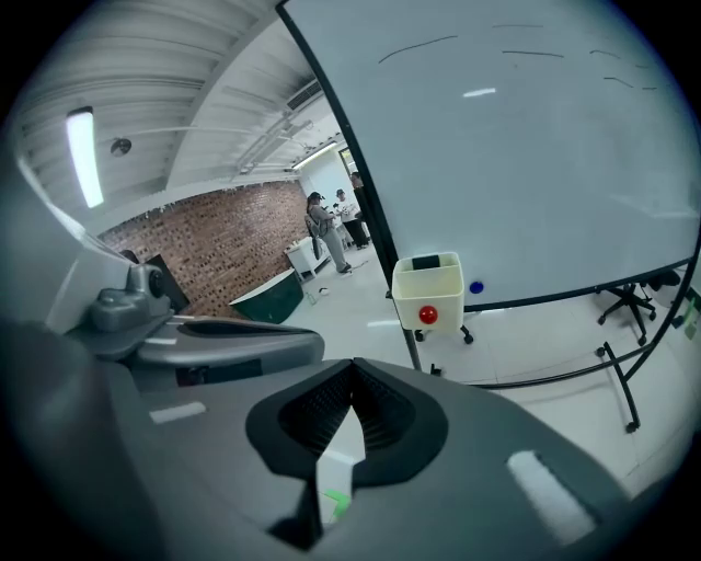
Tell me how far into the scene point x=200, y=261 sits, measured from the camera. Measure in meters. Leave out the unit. 2.214
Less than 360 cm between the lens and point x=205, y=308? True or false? True.
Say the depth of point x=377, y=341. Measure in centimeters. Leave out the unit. 145.3
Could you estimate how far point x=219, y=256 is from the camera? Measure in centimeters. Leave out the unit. 250.8
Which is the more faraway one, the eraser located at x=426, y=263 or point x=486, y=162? eraser located at x=426, y=263
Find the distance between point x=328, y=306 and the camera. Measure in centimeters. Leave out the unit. 235.9
